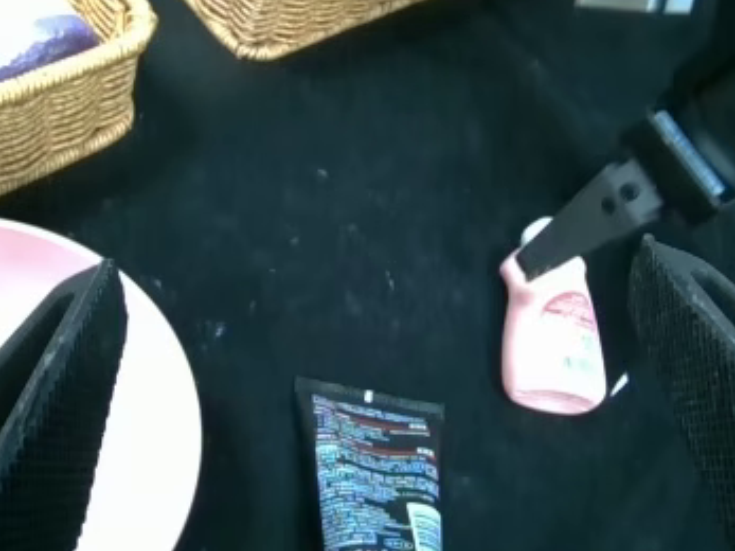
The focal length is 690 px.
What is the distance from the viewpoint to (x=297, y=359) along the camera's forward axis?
32.0 cm

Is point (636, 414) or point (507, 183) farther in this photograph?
point (507, 183)

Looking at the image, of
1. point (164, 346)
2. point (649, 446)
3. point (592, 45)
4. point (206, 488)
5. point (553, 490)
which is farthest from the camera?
point (592, 45)

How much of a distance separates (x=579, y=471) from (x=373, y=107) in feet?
0.79

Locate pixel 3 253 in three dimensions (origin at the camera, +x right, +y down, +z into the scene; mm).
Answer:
(-126, -8, 228)

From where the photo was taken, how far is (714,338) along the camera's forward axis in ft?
0.32

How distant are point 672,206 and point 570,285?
0.324ft

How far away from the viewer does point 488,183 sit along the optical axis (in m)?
0.43

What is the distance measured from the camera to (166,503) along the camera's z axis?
21.9 centimetres

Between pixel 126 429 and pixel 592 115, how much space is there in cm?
39.9

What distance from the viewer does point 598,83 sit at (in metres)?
0.53

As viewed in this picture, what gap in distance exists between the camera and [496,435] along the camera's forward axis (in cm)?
34.5

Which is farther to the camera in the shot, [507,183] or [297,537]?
[507,183]

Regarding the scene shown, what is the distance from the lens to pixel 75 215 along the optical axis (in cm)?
30.9

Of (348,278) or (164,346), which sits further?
(348,278)

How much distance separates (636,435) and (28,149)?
13.34 inches

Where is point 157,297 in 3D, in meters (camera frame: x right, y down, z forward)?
(-0.096, 0.010, 0.307)

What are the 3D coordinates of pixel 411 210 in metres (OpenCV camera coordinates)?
(0.025, -0.037, 0.396)

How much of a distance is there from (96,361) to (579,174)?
419 mm

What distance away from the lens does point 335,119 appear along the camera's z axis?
1.334 feet

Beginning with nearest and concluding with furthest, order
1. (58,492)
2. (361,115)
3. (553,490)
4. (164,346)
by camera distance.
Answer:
(58,492) < (164,346) < (553,490) < (361,115)

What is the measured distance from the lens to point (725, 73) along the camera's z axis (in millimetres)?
286

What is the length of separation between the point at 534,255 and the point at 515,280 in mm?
36
